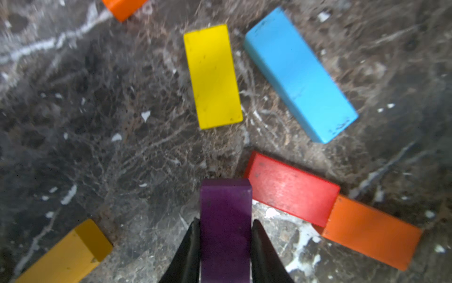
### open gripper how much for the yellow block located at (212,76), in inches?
about 1.2 inches

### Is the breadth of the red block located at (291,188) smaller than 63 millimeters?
yes

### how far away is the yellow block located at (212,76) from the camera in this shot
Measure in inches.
about 4.2 inches

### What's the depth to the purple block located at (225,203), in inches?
about 3.4 inches

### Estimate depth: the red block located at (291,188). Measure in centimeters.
about 10.7 centimeters

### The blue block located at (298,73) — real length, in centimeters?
about 8.6 centimeters

